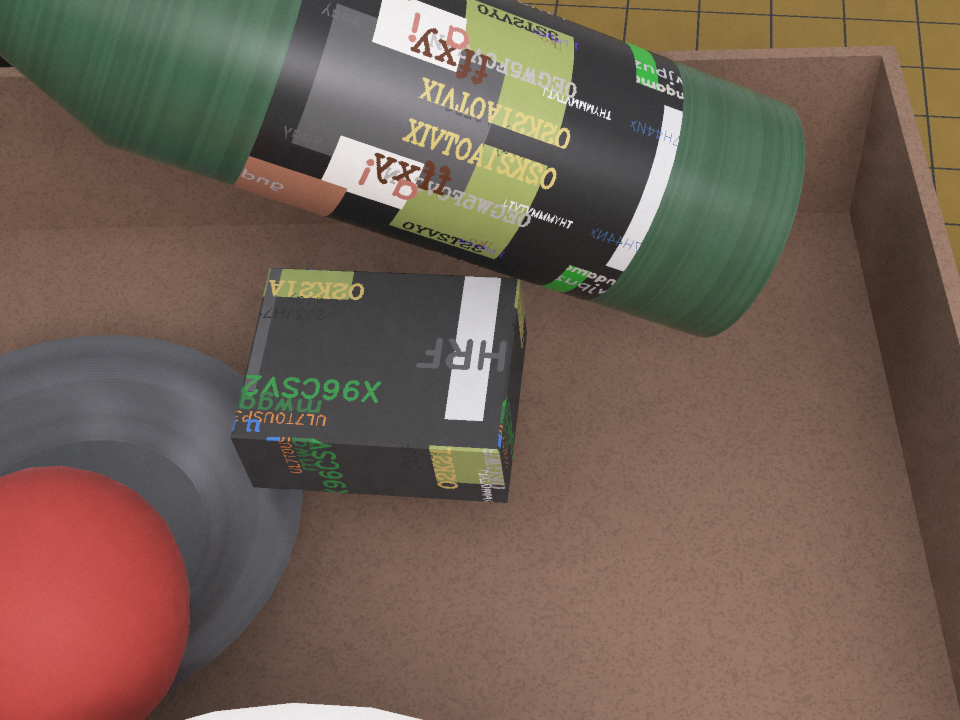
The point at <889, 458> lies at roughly 480 mm from the camera.
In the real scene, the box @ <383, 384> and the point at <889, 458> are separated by 167 mm, point to point.
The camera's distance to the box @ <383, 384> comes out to 436 mm.
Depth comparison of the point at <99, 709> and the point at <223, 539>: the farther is the point at <223, 539>.
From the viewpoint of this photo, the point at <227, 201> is 552 mm away.
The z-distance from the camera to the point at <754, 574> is 453 mm.
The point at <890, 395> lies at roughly 496 mm from the camera.
